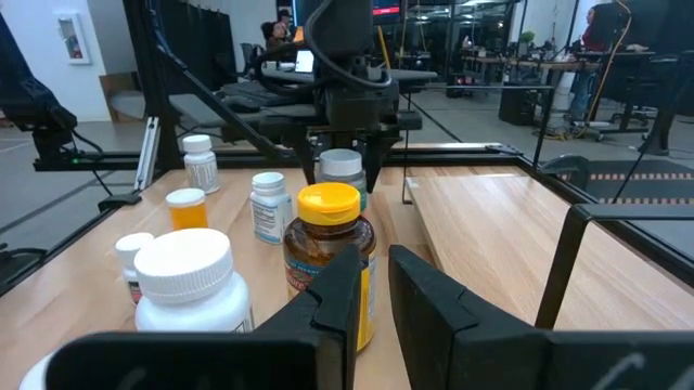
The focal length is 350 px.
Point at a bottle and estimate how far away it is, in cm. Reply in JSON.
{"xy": [196, 297], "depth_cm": 18.8}
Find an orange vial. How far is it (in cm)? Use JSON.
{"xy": [187, 209], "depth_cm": 42.2}
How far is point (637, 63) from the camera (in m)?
3.391
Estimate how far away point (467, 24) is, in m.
4.271
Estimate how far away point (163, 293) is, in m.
0.182
